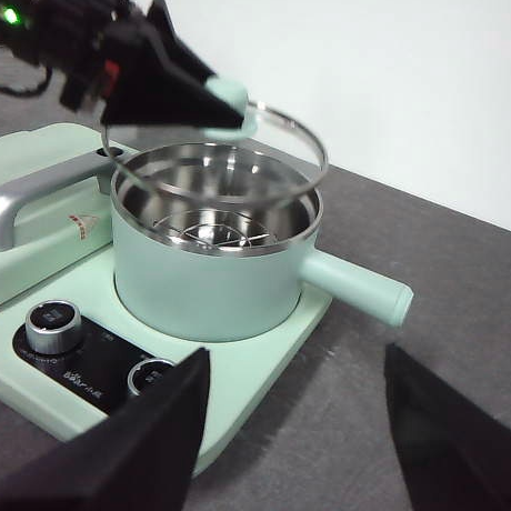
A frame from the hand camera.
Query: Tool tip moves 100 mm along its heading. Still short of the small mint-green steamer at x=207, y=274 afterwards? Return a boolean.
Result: True
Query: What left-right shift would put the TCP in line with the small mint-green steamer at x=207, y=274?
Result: It's 59 mm to the left.
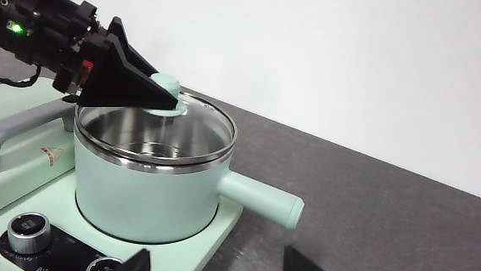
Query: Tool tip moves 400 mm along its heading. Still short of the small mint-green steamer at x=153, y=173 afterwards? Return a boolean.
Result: False
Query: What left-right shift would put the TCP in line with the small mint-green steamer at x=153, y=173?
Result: It's 52 mm to the left.
